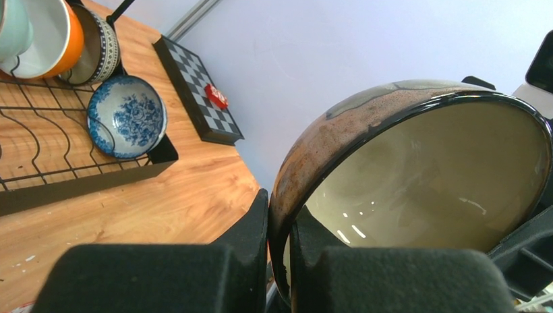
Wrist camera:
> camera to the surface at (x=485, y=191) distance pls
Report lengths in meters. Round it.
Depth: 0.15 m.
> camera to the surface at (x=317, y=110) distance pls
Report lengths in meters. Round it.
Depth: 0.82 m.
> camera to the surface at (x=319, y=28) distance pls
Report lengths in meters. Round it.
Depth: 0.80 m.
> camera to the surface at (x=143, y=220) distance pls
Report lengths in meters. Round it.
Depth: 0.42 m.
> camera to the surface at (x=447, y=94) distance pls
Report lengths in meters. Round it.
Depth: 0.09 m.
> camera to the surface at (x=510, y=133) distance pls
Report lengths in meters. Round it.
Depth: 0.13 m.
